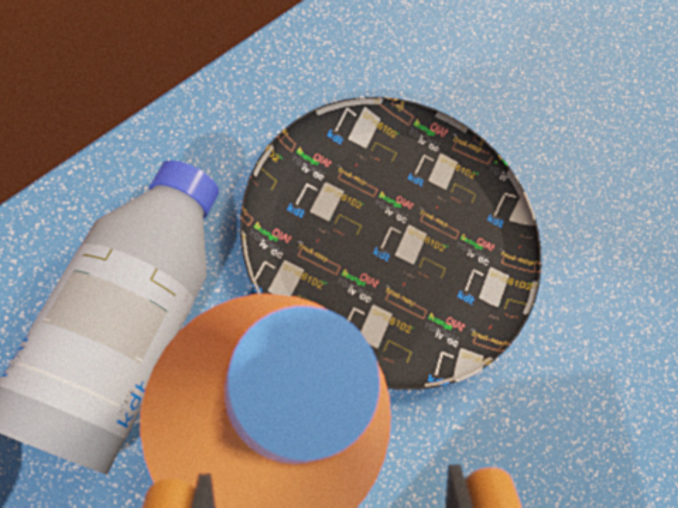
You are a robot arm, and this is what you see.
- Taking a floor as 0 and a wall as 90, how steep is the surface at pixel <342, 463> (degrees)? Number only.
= 61
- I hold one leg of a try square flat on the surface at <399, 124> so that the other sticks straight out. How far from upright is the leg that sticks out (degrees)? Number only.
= 23
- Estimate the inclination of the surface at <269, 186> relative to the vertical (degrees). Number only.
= 66
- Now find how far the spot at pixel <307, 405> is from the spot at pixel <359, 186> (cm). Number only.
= 24.6
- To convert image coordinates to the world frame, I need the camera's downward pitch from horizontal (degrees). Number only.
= 67
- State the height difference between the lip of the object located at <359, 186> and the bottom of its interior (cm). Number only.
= 1.0
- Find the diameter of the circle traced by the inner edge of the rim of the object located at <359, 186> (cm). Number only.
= 16.3
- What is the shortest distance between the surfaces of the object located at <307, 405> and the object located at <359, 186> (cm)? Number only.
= 1.7
